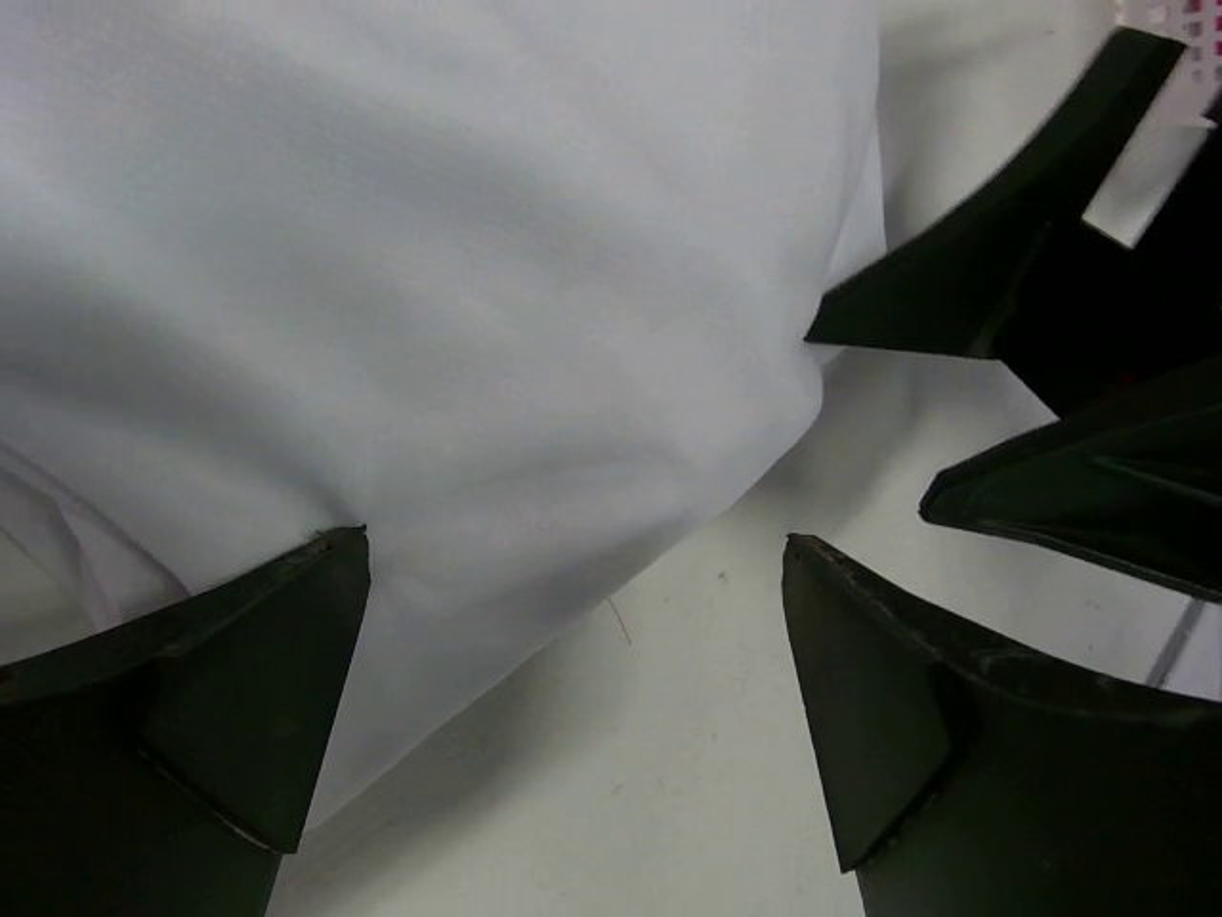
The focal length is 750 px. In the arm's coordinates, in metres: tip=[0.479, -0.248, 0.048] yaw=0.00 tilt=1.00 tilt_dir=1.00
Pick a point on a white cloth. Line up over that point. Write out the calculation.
White cloth: at (451, 276)
Going straight down, the gripper lands at: (498, 531)
Error right in the image ~ -0.010 m
Error up in the image ~ 0.055 m
Image right, in the arm's axes = (cos(yaw), sin(yaw)) = (cos(0.00), sin(0.00)) = (1.000, 0.000)
Image up, in the arm's axes = (-sin(yaw), cos(yaw)) = (0.000, 1.000)
Move = error right * image right + error up * image up = -0.010 * (1.000, 0.000) + 0.055 * (0.000, 1.000) = (-0.010, 0.055) m
Target = tip + move = (0.479, -0.248) + (-0.010, 0.055) = (0.469, -0.193) m
Length of the move = sqrt((-0.010)**2 + 0.055**2) = 0.056 m
Lined up already (within 0.02 m)? 0.056 >= 0.02, so no
